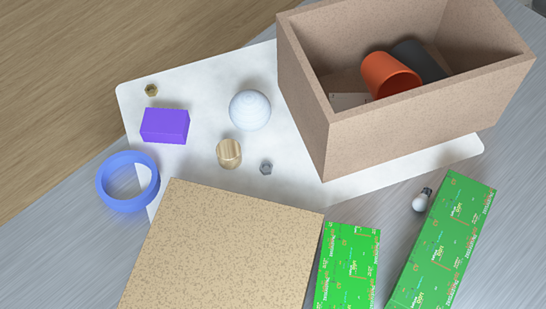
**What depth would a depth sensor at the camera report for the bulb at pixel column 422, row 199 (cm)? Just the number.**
78.5

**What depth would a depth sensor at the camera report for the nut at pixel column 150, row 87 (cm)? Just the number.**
91.7

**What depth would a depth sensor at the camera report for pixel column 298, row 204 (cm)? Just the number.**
81.0

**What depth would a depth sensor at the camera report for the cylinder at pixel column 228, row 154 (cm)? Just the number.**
81.8

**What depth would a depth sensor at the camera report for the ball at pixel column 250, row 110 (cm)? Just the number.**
82.1

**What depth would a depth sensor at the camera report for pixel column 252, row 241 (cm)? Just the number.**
70.9

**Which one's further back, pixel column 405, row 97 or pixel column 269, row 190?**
pixel column 269, row 190

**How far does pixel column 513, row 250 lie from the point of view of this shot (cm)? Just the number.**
76.8

